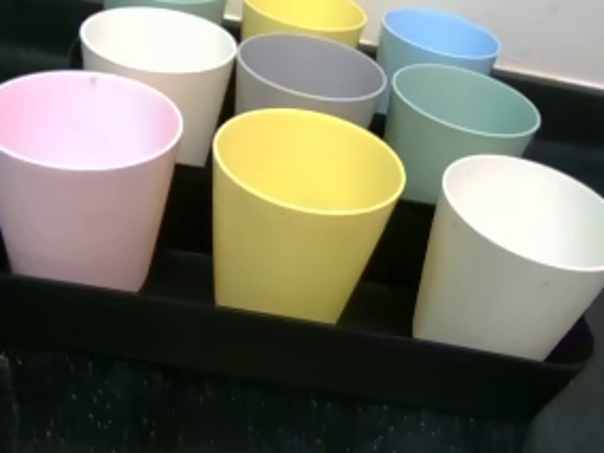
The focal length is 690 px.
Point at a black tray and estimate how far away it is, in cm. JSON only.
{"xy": [164, 326], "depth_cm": 26.7}
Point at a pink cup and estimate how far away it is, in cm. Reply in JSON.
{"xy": [79, 128], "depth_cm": 29.8}
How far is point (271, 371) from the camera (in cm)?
28.4
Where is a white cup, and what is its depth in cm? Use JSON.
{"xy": [547, 269], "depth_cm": 24.2}
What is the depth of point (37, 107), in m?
0.28
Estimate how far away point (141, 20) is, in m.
0.36
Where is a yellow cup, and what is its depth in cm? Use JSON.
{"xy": [307, 171], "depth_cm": 31.2}
